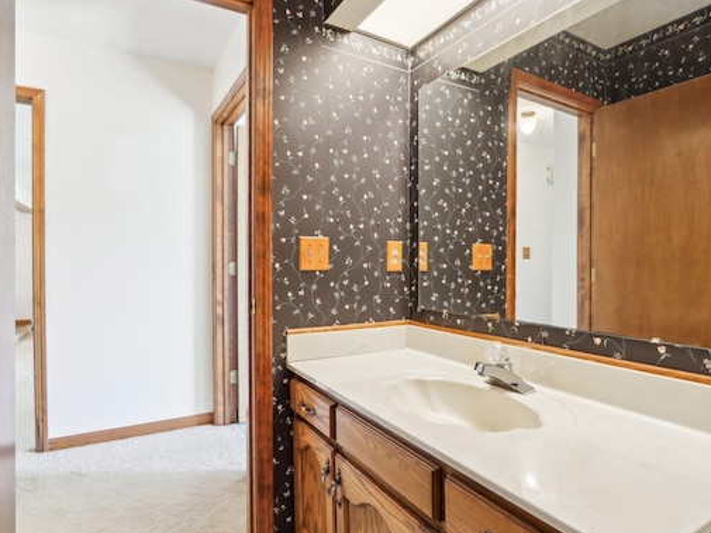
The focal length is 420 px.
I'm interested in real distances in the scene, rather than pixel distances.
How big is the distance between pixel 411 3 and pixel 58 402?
9.34 feet

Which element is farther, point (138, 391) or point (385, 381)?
point (138, 391)

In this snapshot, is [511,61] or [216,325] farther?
[216,325]

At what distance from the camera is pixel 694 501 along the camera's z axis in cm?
63

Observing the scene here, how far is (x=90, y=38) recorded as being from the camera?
2484 millimetres

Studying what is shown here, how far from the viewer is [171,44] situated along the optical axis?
253cm

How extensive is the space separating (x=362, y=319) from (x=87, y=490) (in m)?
1.65

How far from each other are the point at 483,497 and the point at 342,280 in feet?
3.32

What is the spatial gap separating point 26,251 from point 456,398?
8838mm

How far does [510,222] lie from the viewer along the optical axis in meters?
1.47

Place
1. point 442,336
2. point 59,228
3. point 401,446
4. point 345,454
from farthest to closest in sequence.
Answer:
point 59,228 > point 442,336 > point 345,454 > point 401,446

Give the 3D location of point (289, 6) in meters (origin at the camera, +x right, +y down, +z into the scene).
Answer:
(-0.24, -0.95, 1.54)

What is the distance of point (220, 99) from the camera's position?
9.04 feet

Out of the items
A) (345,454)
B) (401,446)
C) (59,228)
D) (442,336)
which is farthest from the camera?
(59,228)

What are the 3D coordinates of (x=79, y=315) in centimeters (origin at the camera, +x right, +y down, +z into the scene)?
(-167, 30, 258)

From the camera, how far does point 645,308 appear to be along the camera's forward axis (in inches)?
41.0

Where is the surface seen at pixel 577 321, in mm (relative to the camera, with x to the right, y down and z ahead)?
(634, 156, 1185)

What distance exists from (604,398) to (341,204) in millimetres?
1074

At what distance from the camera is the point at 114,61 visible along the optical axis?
263 cm

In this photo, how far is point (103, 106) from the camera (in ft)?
8.56

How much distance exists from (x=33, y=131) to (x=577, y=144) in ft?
9.23

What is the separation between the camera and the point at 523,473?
0.71 metres
